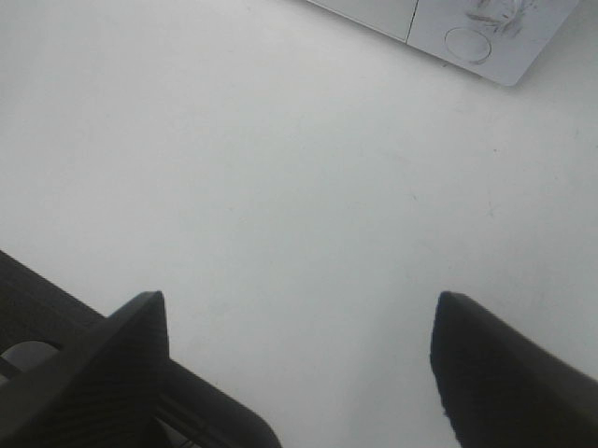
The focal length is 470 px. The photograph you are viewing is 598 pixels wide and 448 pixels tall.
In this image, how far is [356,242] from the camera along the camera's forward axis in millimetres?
381

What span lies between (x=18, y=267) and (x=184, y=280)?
0.14 metres

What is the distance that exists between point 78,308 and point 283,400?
181 mm

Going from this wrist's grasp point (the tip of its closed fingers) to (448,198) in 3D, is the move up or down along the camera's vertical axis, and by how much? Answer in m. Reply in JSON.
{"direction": "up", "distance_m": 0.038}

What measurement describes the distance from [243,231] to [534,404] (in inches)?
12.78

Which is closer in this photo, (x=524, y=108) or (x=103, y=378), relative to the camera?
(x=103, y=378)

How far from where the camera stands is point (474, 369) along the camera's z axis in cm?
9.8

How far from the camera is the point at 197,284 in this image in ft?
1.25

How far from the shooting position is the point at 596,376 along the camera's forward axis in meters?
0.34

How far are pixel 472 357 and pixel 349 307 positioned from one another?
273 millimetres

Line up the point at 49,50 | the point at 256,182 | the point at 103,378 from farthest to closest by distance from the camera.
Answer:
the point at 49,50 > the point at 256,182 > the point at 103,378

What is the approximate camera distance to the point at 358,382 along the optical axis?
13.85 inches

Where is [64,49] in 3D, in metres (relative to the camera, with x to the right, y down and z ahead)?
(-0.225, -0.150, 0.451)

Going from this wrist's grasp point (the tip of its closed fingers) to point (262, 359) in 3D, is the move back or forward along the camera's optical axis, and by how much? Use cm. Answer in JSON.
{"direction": "forward", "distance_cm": 24.1}

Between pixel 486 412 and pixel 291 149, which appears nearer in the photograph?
pixel 486 412

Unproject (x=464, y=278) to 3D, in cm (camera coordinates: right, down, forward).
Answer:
(13.0, 5.6, 36.7)

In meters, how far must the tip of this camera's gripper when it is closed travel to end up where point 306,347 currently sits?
0.25

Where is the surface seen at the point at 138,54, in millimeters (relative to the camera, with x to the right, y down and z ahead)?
(-151, -144, 444)

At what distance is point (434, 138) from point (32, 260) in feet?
1.16

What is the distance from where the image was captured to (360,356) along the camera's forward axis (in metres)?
0.36

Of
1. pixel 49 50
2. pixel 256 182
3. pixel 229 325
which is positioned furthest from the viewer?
pixel 49 50

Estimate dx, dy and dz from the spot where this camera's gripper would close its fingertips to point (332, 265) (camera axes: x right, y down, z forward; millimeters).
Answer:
(27, 16, 256)

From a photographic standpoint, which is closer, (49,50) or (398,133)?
(398,133)

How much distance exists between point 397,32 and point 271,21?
12.3cm

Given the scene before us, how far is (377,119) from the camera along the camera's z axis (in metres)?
0.41

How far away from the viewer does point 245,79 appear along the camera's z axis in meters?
0.43

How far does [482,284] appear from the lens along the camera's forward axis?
1.197ft
